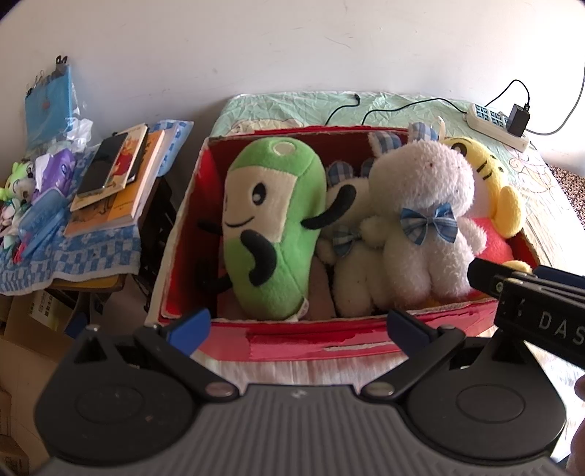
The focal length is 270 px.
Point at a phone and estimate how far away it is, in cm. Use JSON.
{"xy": [104, 163], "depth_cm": 42.2}
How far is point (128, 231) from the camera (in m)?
0.373
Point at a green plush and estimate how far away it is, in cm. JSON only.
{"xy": [272, 227], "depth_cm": 16.5}
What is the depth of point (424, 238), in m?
0.168
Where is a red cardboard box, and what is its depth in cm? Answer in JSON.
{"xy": [293, 346], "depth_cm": 17.1}
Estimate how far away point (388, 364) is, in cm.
25.0
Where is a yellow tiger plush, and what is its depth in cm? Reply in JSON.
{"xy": [486, 183], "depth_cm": 18.8}
